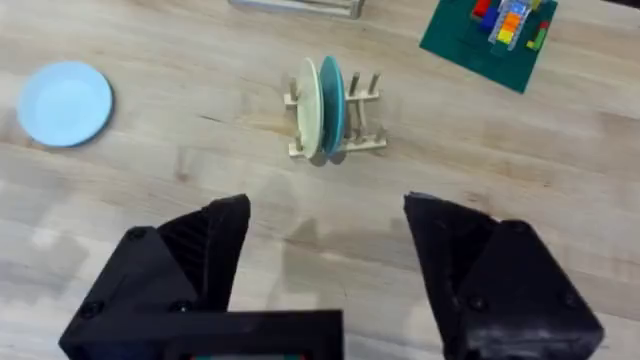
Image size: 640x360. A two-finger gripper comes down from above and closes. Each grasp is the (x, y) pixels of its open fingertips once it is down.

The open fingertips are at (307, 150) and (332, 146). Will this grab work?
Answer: No

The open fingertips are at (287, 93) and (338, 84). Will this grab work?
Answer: Yes

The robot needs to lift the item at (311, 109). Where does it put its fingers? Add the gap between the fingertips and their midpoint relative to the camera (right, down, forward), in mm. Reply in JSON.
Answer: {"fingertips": [[296, 108], [335, 105]], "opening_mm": 44, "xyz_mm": [-9, -74, 400]}

